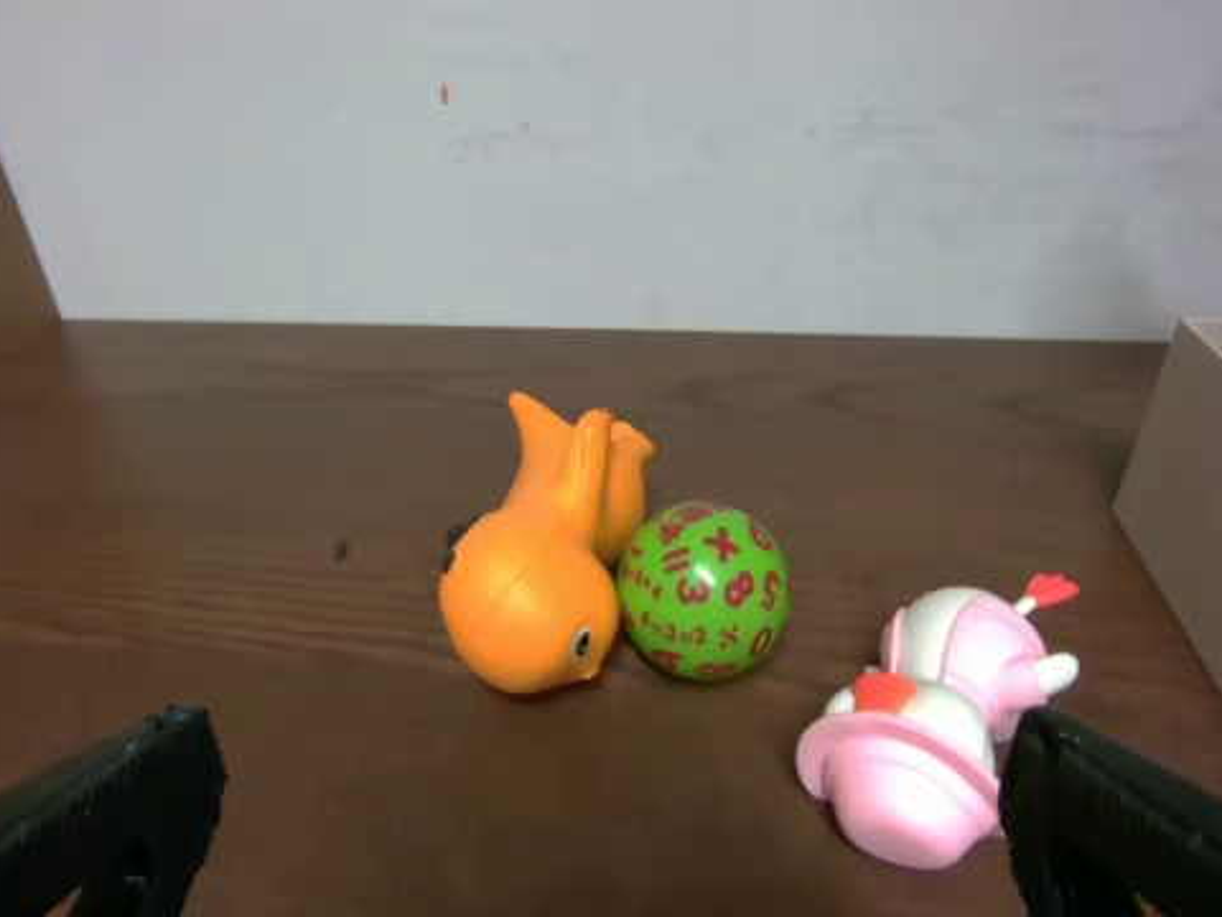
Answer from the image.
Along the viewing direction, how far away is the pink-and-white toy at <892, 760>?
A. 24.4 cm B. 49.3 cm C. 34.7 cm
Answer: A. 24.4 cm
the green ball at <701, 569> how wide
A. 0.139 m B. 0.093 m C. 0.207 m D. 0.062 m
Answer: D. 0.062 m
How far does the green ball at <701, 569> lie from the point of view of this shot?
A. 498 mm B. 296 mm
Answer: B. 296 mm
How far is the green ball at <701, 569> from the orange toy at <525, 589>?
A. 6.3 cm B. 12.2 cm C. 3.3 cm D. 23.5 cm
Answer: A. 6.3 cm
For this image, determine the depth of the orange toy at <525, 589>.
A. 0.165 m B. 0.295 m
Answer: B. 0.295 m
